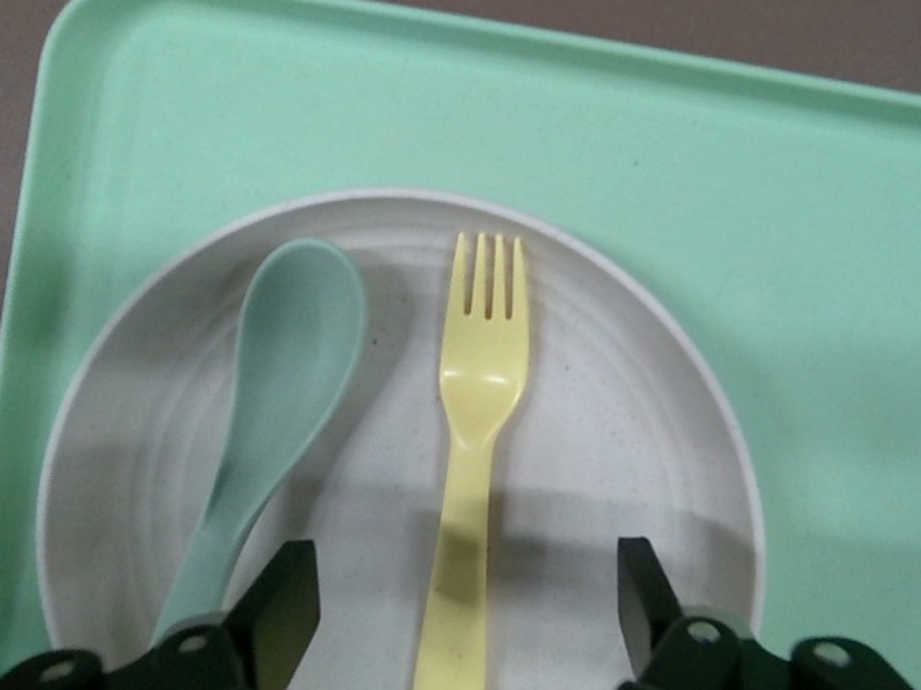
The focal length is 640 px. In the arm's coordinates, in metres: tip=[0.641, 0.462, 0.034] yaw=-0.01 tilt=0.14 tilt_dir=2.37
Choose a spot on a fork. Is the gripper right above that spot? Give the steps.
Fork: pixel (468, 508)
Going straight down, the gripper lands at: (476, 538)
Error right in the picture ~ -0.002 m
Error up in the picture ~ 0.009 m
Picture right, in the arm's axes = (cos(yaw), sin(yaw)) = (cos(-0.01), sin(-0.01)) = (1.000, -0.010)
Picture up, in the arm's axes = (-sin(yaw), cos(yaw)) = (0.010, 1.000)
Move = error right * picture right + error up * picture up = -0.002 * (1.000, -0.010) + 0.009 * (0.010, 1.000) = (-0.002, 0.009) m
New position = tip + move = (0.641, 0.462) + (-0.002, 0.009) = (0.639, 0.471) m
Length of the move = sqrt((-0.002)**2 + 0.009**2) = 0.009 m
Lined up (within 0.02 m)? 0.009 < 0.02, so yes
